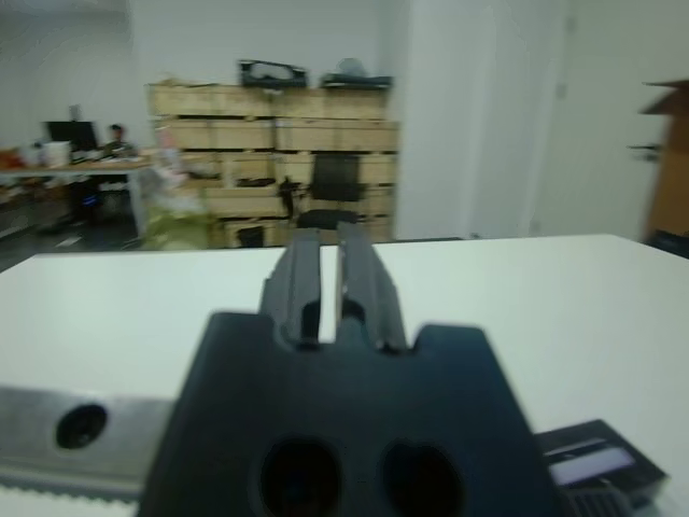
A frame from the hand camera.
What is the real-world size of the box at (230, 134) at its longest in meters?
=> approximately 0.47 m
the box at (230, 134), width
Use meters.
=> approximately 0.21 m
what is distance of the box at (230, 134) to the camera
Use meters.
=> approximately 2.51 m
